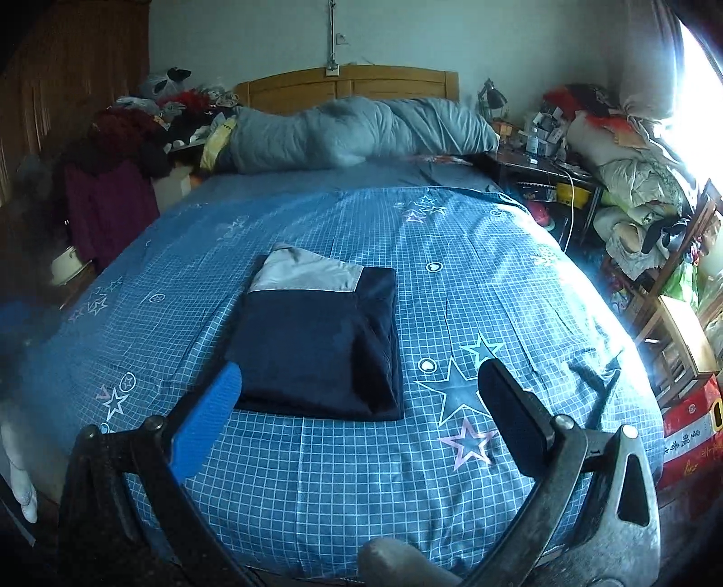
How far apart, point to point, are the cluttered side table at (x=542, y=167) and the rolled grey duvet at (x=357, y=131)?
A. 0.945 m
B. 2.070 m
A
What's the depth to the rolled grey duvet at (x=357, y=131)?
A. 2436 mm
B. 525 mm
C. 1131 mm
C
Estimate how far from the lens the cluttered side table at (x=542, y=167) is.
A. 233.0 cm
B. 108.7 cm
B
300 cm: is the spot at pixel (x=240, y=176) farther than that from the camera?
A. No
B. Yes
A
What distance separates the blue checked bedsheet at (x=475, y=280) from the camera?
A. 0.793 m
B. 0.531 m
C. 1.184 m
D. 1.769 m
B
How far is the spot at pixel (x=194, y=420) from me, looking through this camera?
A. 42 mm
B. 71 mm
B
